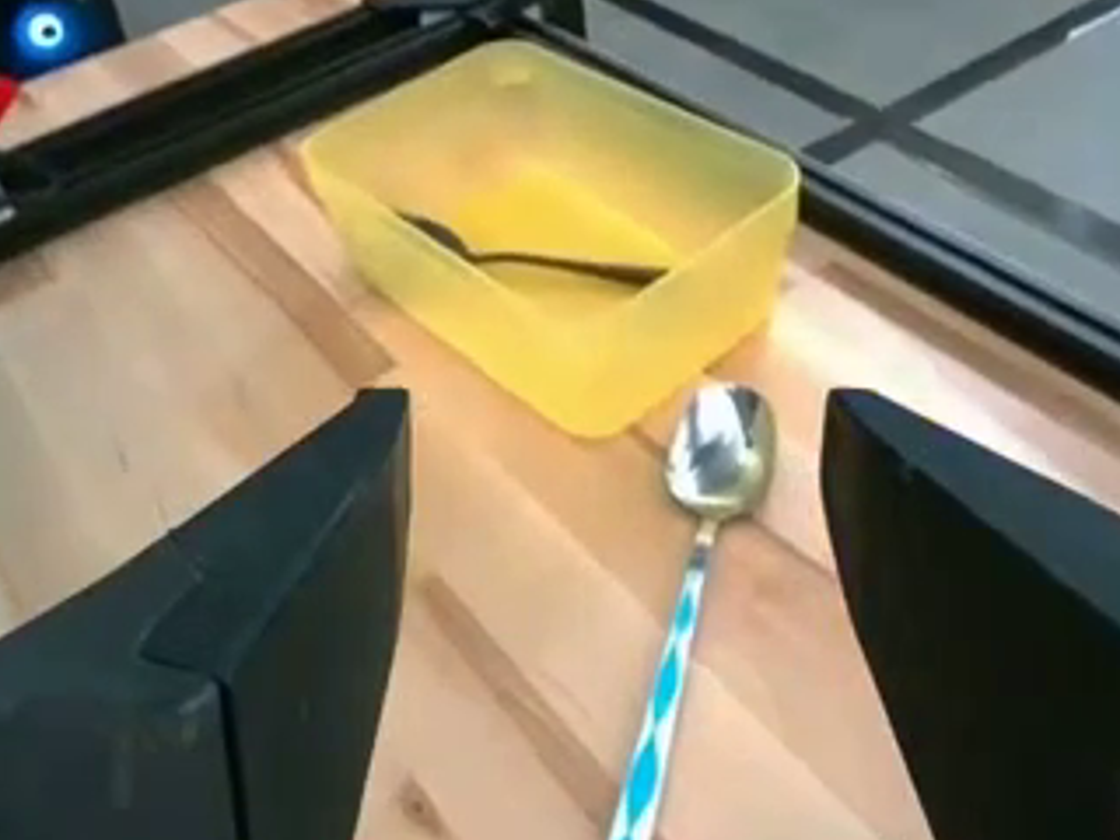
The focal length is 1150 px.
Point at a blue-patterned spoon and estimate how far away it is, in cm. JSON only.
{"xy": [726, 432], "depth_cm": 39.5}
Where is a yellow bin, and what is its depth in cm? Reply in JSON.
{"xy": [547, 159], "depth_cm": 56.3}
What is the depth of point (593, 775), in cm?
32.4
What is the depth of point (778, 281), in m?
0.456
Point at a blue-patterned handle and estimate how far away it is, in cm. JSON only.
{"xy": [649, 768], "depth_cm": 31.4}
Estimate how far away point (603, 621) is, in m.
0.365
